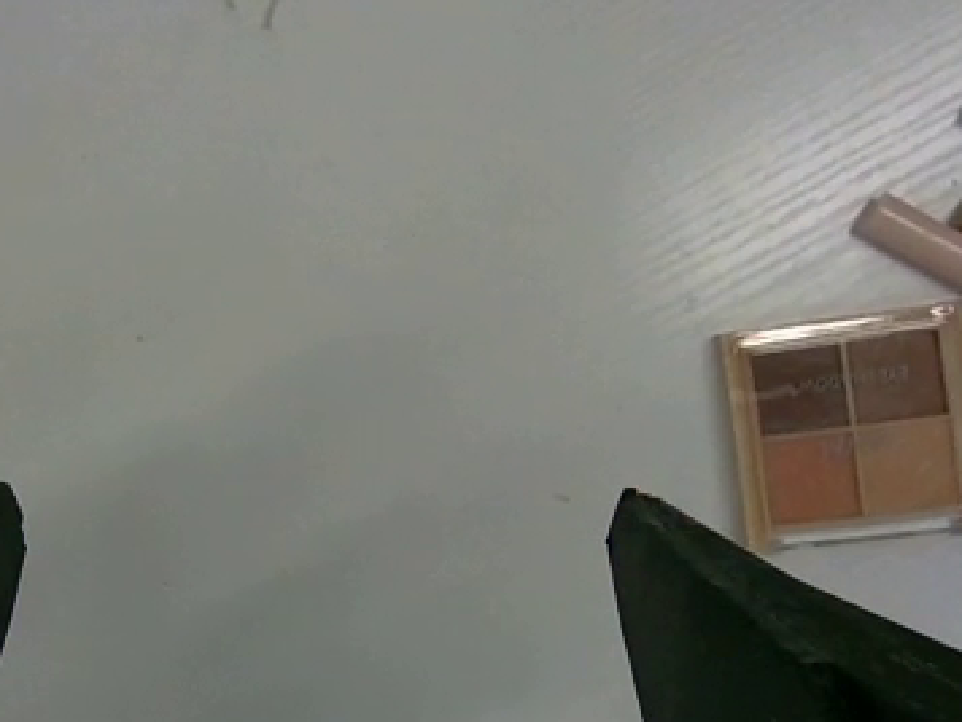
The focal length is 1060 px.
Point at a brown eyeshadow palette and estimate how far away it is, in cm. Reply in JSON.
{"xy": [855, 410], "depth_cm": 30.7}
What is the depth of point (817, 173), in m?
0.309
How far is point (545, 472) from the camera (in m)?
0.330
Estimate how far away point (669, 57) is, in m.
0.316
